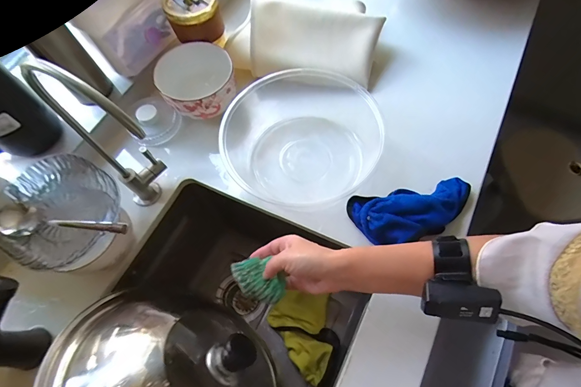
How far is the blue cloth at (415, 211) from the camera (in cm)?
44.3
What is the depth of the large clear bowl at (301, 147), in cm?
49.0
